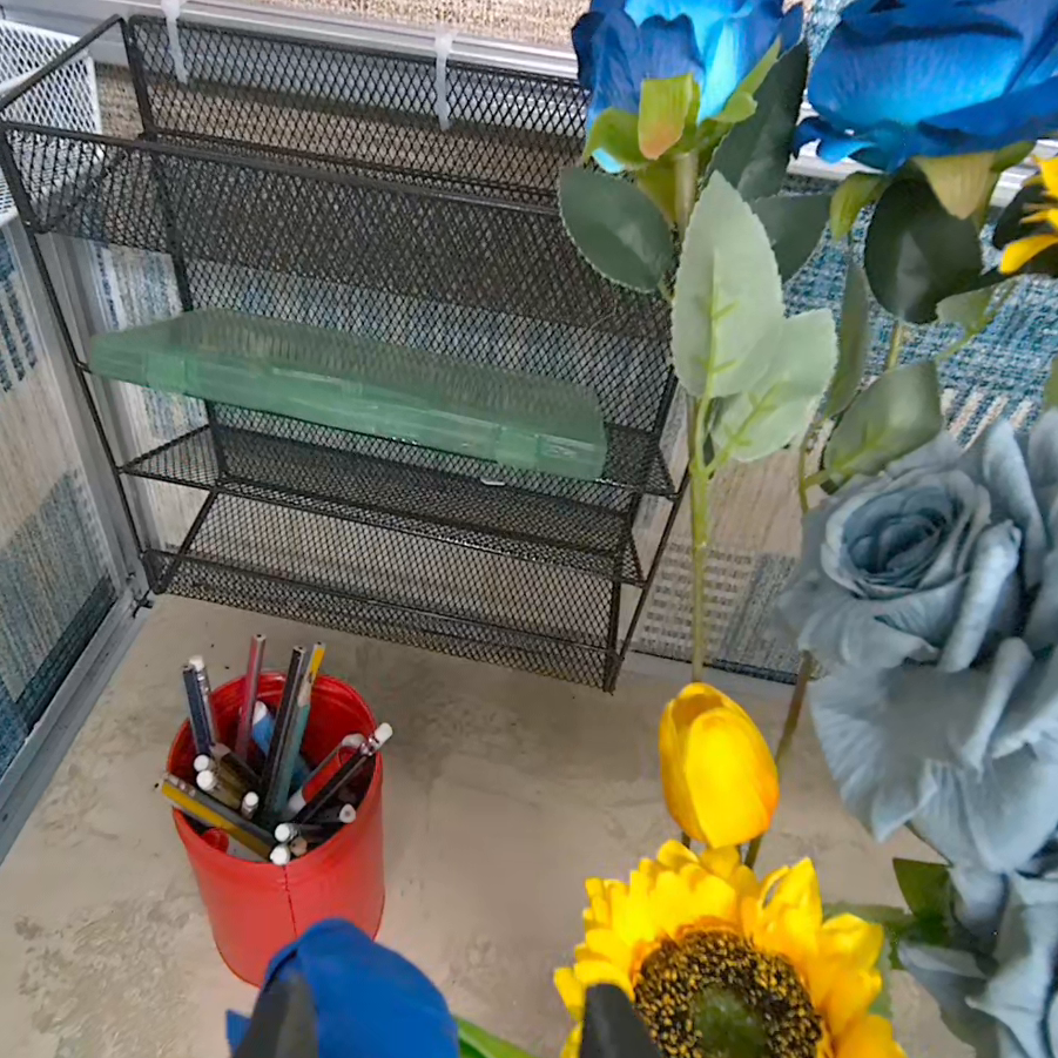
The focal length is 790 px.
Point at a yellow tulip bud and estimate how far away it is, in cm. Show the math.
Position in the image: (718, 761)
Edges: (660, 774), (771, 756)
Size in the image = sqrt((771 - 660)^2 + (774 - 756)^2) = 112 px
Actual size ≈ 3.2 cm
Distance from the camera = focal length * actual size / size in the image = 790 * 3.2 / 112 = 22.6 cm
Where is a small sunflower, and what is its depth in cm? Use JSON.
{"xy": [735, 1015], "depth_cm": 21.5}
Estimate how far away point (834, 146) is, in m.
0.219
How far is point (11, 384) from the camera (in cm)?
53.3
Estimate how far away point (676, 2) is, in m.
0.209
